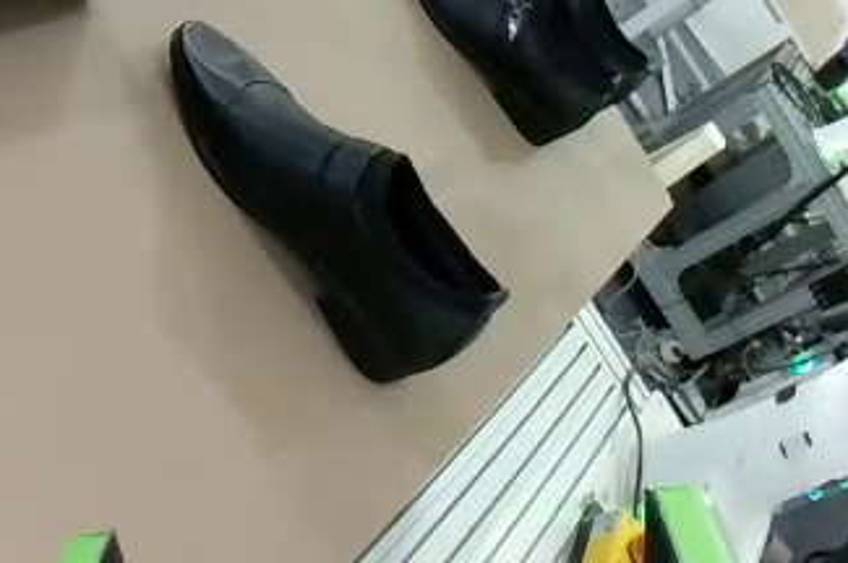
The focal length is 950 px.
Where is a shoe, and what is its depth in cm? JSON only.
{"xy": [408, 295], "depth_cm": 56.1}
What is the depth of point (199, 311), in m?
0.538
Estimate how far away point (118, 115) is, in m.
0.558
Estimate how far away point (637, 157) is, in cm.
108.0
